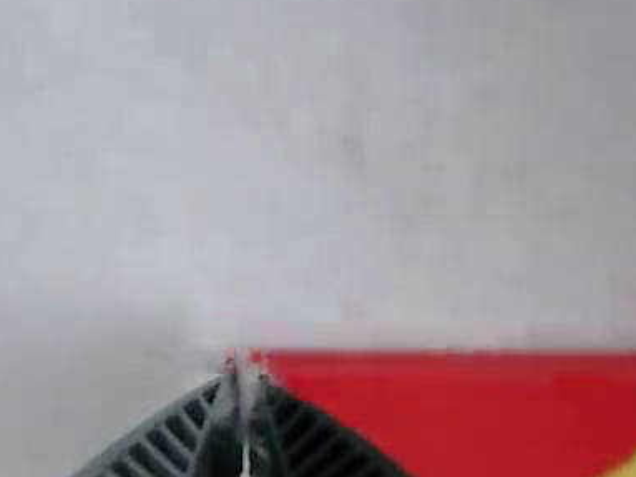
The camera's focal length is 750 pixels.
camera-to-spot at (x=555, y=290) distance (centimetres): 14
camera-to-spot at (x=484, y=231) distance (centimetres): 14
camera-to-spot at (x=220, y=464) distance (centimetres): 11
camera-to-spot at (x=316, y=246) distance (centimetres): 14
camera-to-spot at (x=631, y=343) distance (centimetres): 15
